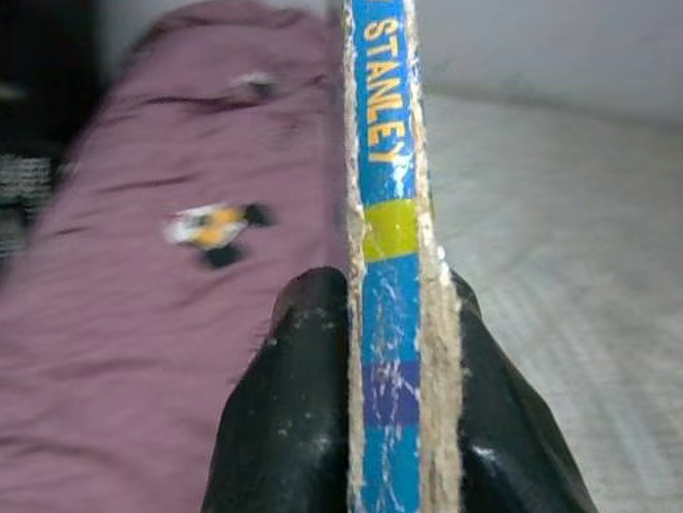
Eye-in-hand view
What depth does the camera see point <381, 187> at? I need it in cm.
About 7.0 centimetres
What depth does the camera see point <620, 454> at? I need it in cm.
About 50.6 centimetres
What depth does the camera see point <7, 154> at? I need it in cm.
About 90.8 centimetres
